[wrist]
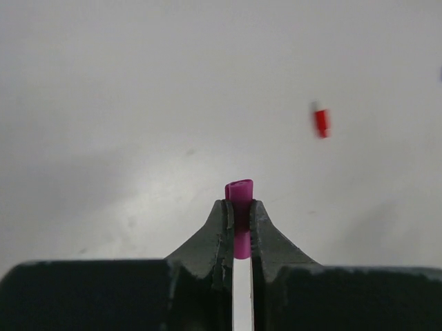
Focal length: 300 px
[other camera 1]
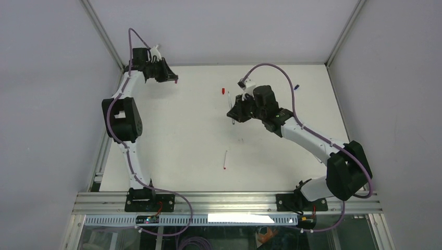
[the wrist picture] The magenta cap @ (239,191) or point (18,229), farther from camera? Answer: point (18,229)
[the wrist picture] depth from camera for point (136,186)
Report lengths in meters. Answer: 0.251
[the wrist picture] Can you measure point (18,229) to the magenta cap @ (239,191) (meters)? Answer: 0.171
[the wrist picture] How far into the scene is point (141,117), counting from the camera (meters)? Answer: 0.251
